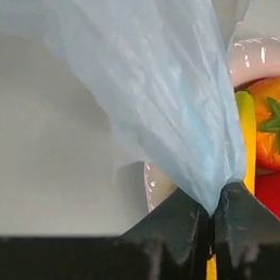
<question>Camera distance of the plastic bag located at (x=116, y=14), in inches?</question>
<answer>About 5.3 inches.</answer>
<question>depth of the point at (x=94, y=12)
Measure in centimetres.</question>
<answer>About 13.7 centimetres.</answer>
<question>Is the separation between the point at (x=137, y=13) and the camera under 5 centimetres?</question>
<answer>Nope.</answer>
